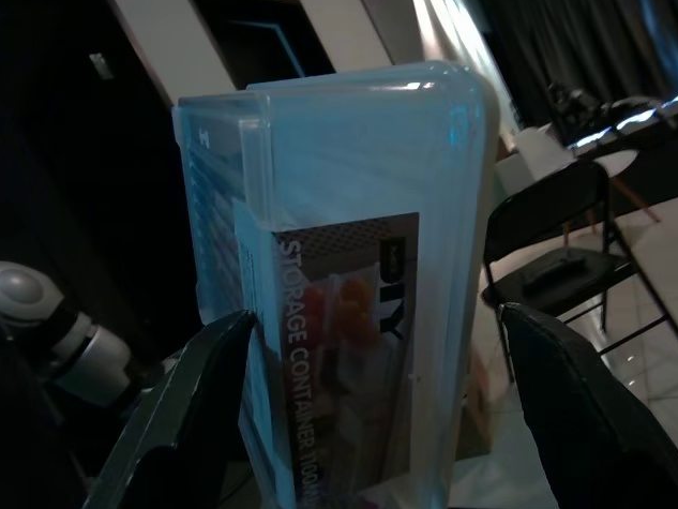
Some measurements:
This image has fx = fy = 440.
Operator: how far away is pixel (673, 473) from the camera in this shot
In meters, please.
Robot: The camera is 0.063m from pixel (673, 473).
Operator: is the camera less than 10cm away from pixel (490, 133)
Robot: yes
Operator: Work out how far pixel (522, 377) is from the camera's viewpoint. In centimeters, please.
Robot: The camera is 9.5cm from pixel (522, 377).
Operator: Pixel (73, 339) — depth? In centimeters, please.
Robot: That's 37.4cm.
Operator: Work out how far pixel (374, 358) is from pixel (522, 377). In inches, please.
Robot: Approximately 1.3in.
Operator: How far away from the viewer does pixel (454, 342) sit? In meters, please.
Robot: It's about 0.099m away.
